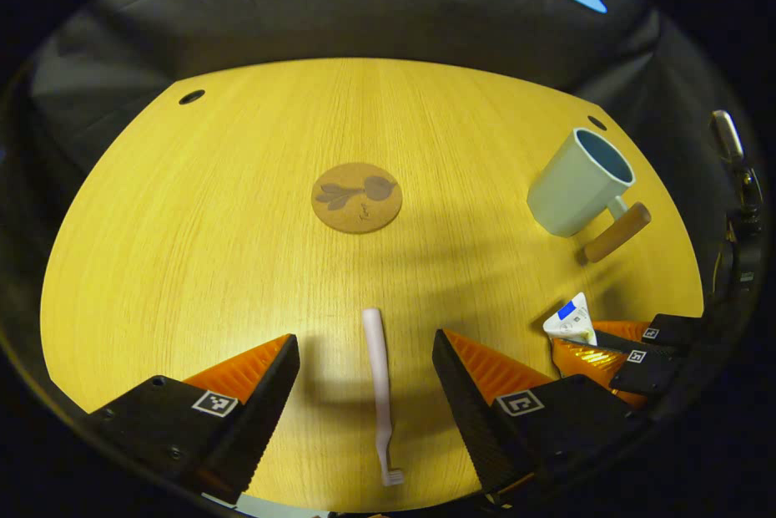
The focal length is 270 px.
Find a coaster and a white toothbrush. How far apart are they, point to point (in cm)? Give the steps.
Coaster: pixel (357, 200), depth ≈ 24.5 cm
White toothbrush: pixel (372, 318), depth ≈ 18.0 cm
Difference across the image ≈ 10.3 cm
Depth difference = 24.5 - 18.0 = 6.5 cm
Straight-line distance = sqrt(difference across the image^2 + depth difference^2) = sqrt(10.3^2 + 6.5^2) = 12.2 cm
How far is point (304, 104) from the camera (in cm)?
34.5
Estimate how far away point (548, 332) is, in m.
0.16
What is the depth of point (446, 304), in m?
0.20
